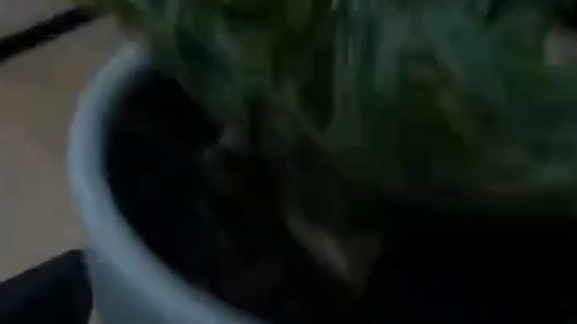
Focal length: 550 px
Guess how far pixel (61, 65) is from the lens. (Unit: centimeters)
20.4cm.
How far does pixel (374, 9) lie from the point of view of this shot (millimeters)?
68mm.
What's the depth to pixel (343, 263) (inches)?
3.0in.
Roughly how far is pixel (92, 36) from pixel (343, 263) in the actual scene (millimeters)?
183mm.
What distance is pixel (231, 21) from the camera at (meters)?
0.070m.
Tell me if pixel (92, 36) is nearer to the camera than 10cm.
Nope.
